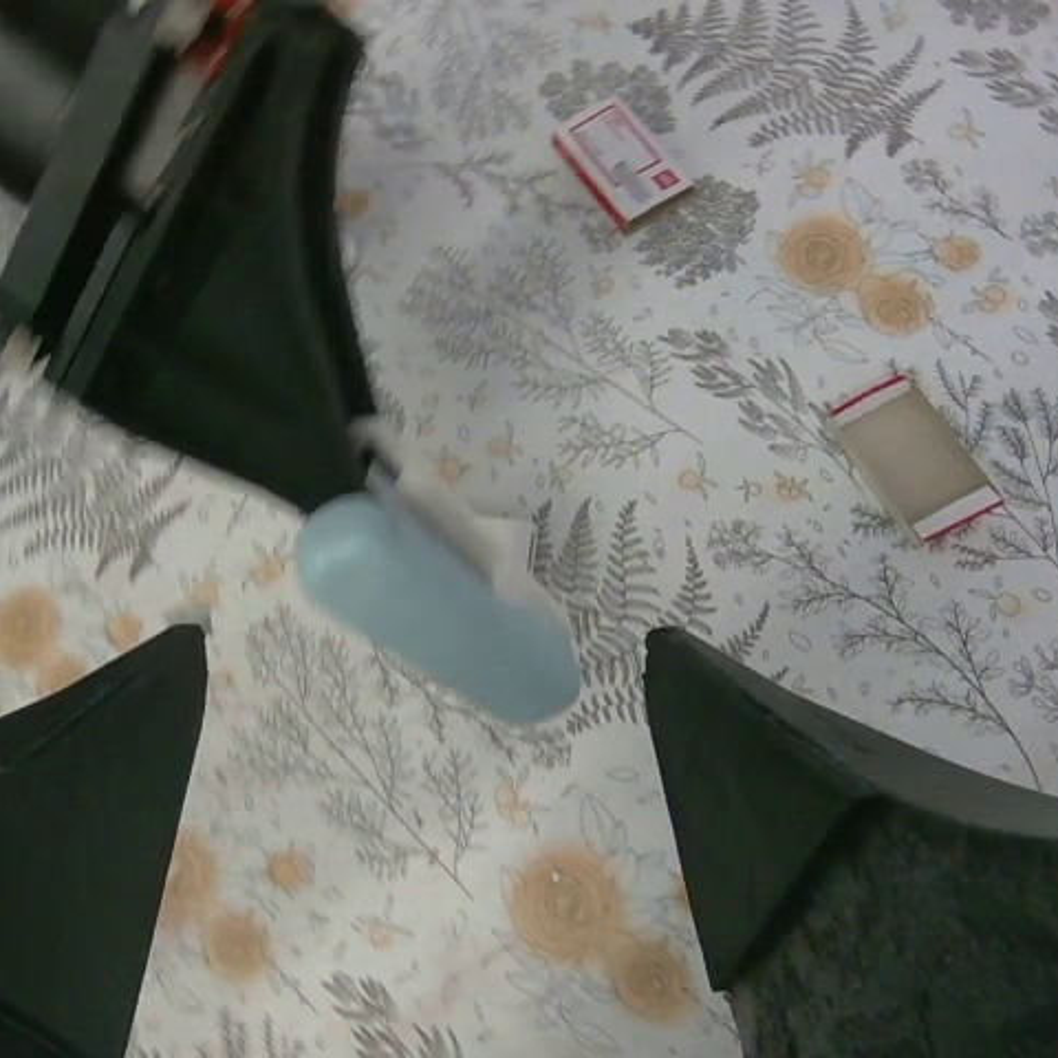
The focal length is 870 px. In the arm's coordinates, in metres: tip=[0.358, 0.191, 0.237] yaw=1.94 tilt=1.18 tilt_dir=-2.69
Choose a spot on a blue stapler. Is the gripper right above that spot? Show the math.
Blue stapler: pixel (441, 609)
Going straight down, the gripper lands at: (502, 711)
Gap right in the image ~ -0.010 m
Gap up in the image ~ 0.022 m
Image right, in the arm's axes = (cos(yaw), sin(yaw)) = (cos(1.94), sin(1.94)) = (-0.361, 0.933)
Image up, in the arm's axes = (-sin(yaw), cos(yaw)) = (-0.933, -0.361)
Move = gap right * image right + gap up * image up = -0.010 * (-0.361, 0.933) + 0.022 * (-0.933, -0.361) = (-0.017, -0.017) m
Target = tip + move = (0.358, 0.191) + (-0.017, -0.017) = (0.341, 0.174) m
Distance to move = sqrt((-0.017)**2 + (-0.017)**2) = 0.024 m
Lined up (within 0.02 m)? 0.024 >= 0.02, so no
